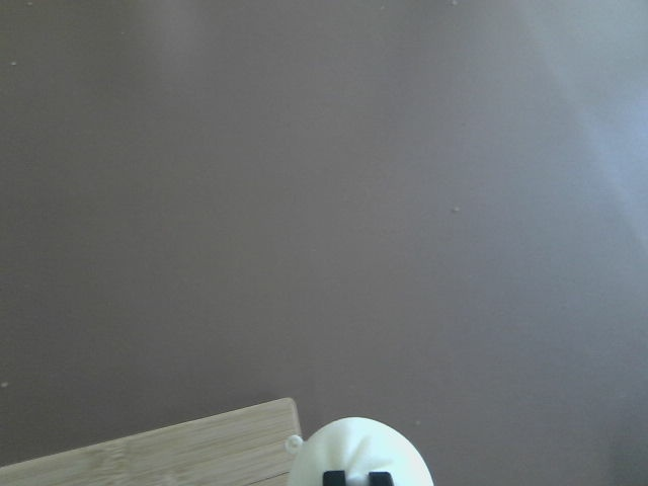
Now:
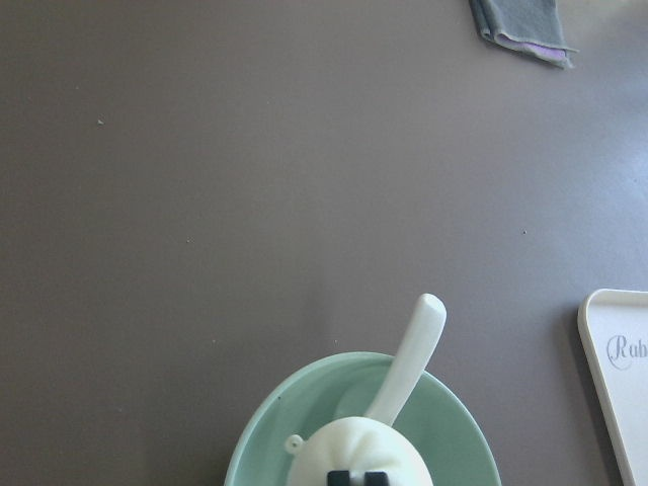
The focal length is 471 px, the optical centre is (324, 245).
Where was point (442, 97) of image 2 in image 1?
out of view
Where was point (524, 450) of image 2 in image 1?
out of view
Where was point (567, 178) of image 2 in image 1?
out of view
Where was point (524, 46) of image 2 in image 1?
out of view
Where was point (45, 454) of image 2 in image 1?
out of view
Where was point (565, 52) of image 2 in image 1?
out of view
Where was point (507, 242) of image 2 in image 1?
out of view
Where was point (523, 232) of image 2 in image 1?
out of view
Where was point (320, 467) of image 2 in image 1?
moved
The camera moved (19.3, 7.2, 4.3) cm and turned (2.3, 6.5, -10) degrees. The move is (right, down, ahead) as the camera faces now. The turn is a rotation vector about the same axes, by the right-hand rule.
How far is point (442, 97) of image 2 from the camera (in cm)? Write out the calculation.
Same point in image 1: out of view, so can't triangulate
Depth ≈ 43.0 cm
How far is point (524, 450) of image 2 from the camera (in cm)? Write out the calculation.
Same point in image 1: out of view, so can't triangulate
Depth ≈ 30.8 cm
